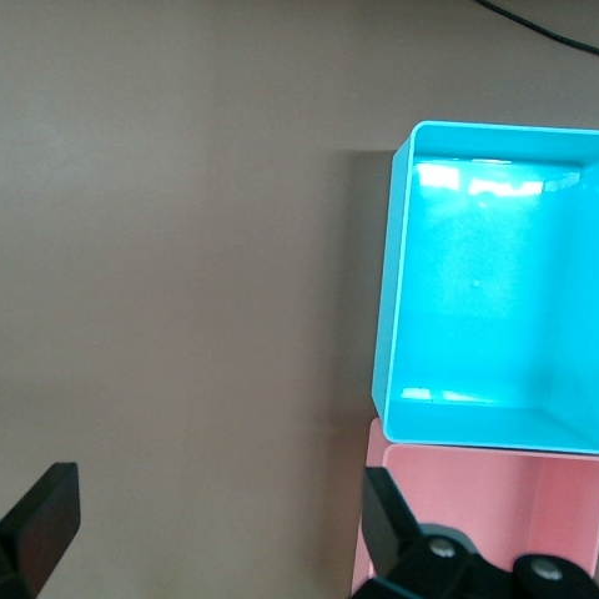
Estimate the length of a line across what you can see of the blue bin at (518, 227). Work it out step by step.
True span ≈ 31.7 cm
Edge pixels: (499, 445), (527, 127)
Apparent span = √((527 - 499)² + (445 - 127)²) = 319 px
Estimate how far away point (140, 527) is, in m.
0.62
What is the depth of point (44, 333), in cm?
59.1
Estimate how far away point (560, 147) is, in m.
0.49
